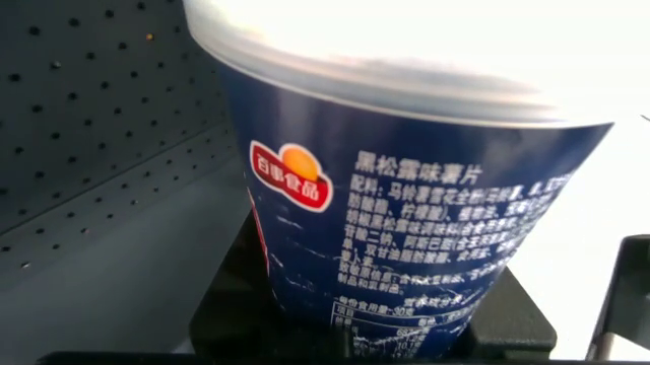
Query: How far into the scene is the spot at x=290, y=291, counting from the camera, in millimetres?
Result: 67
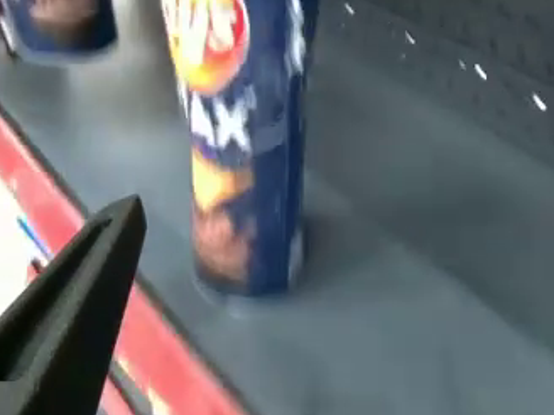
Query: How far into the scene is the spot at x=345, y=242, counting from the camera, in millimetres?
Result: 354
